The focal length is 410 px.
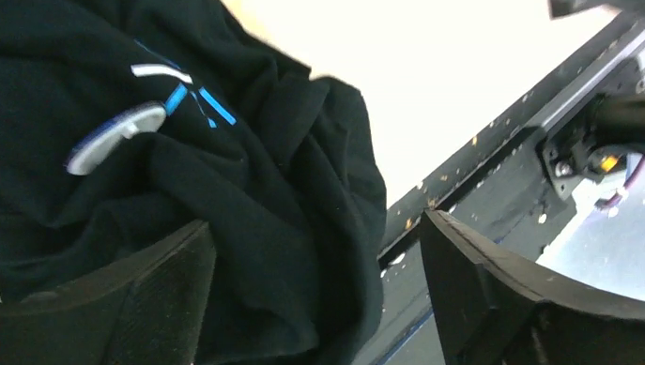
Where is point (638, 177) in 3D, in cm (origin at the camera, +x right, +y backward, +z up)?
(39.3, -49.8, 0.6)

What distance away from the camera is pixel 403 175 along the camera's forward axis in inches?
12.70

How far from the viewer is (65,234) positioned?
16.2cm

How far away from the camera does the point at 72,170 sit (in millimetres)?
152

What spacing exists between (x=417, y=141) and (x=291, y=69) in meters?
0.127

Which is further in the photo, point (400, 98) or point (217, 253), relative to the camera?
point (400, 98)

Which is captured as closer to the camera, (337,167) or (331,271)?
(331,271)

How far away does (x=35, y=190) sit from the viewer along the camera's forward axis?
14.6cm

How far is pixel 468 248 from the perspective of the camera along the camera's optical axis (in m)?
0.106

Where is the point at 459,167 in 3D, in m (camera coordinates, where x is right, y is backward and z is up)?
(0.120, -0.353, 0.013)

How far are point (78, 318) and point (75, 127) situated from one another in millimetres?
124

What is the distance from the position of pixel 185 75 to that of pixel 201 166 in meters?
0.047

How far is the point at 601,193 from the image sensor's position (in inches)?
18.03

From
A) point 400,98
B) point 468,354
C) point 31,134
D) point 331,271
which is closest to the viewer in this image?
point 468,354

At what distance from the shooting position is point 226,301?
170 mm

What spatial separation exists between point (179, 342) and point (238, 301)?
0.194 ft

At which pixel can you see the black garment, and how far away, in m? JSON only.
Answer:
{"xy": [294, 168], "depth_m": 0.210}

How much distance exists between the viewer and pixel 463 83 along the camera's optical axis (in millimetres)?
343
